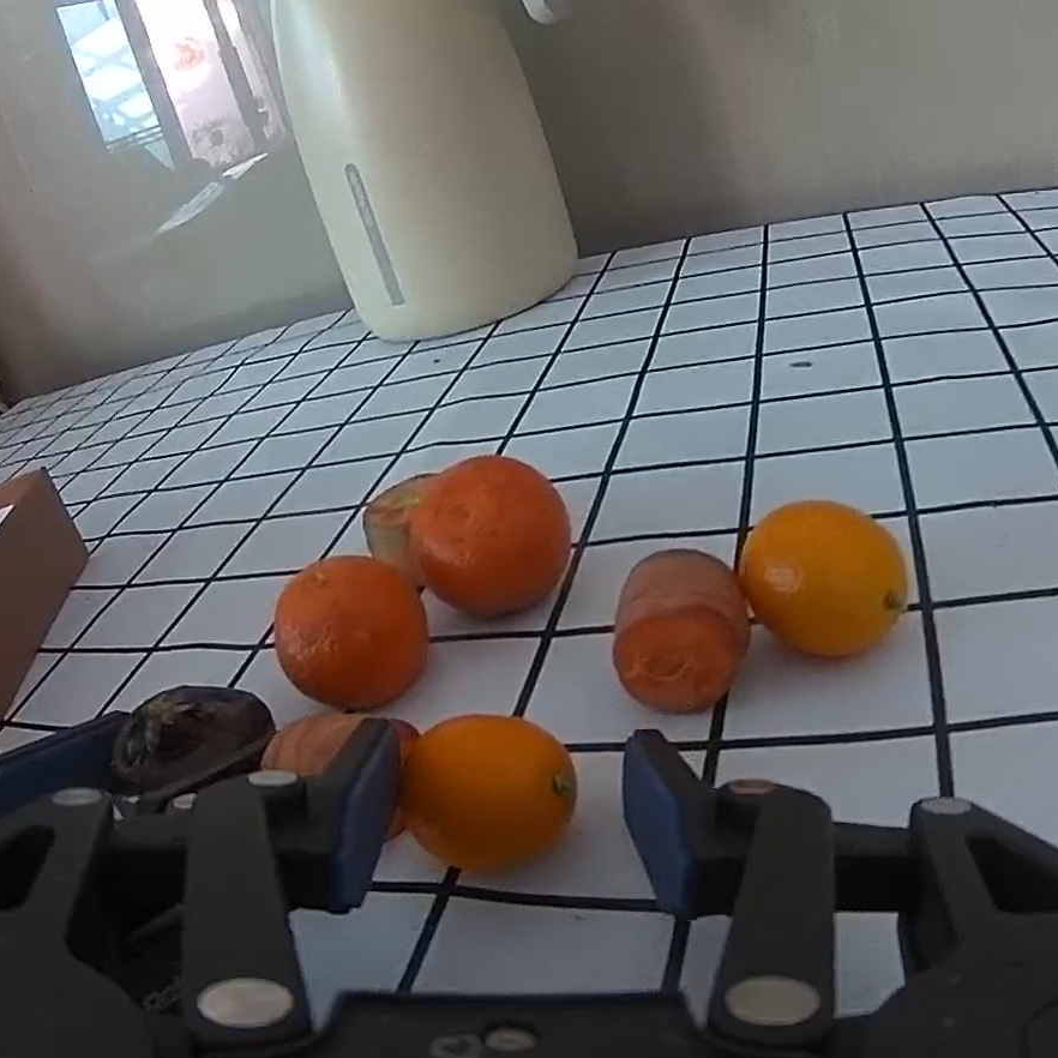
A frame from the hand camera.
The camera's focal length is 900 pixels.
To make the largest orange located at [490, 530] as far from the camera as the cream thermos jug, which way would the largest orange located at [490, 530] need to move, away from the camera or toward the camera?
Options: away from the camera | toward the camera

away from the camera

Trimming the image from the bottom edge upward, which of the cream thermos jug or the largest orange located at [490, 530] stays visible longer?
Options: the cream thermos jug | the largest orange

the cream thermos jug

